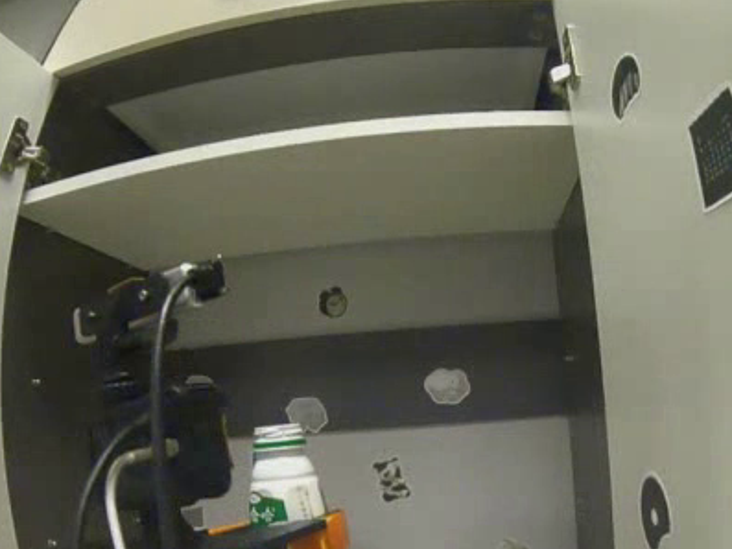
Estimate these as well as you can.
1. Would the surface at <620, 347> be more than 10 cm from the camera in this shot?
yes
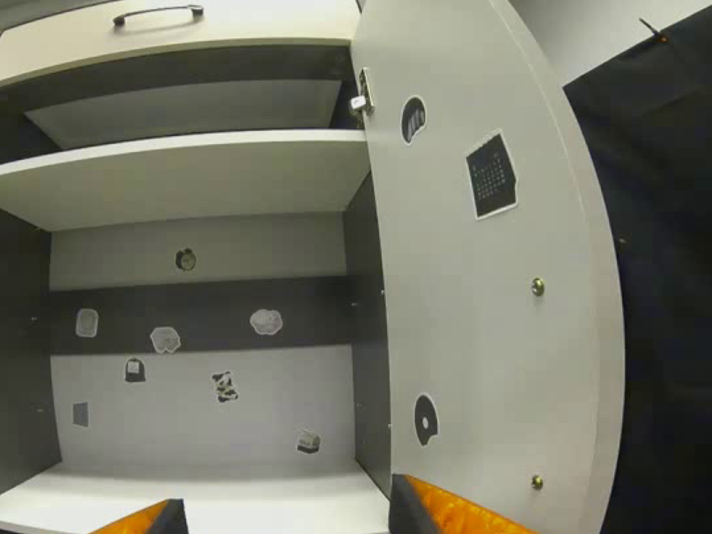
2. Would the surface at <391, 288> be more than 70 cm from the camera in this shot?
no
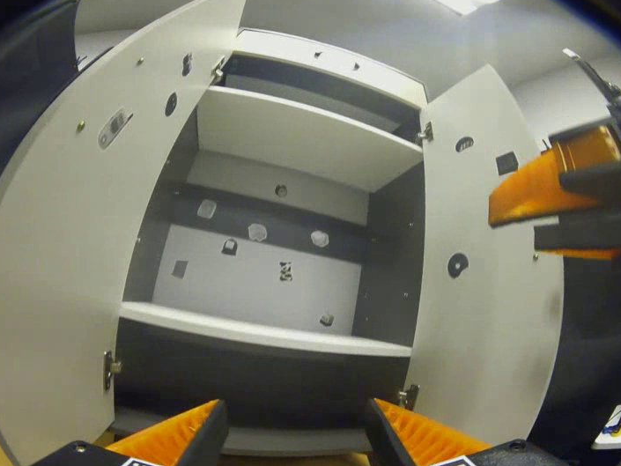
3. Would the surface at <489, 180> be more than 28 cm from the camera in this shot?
yes
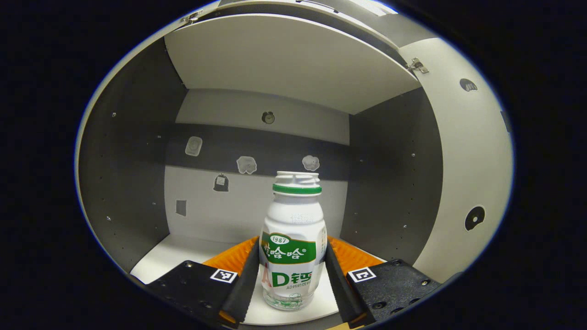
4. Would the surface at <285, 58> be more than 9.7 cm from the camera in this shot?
yes
